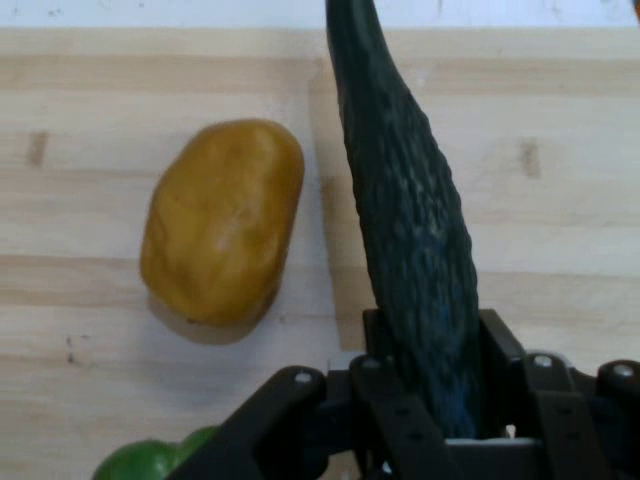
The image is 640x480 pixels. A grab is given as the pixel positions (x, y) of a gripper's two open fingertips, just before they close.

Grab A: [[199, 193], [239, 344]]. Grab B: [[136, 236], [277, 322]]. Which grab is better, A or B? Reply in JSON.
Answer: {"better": "B", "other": "finger_hits_object"}

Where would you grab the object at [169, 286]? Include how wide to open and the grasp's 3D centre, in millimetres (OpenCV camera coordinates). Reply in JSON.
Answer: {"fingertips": [[133, 246], [309, 260]], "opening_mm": 77, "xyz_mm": [-43, 6, 259]}

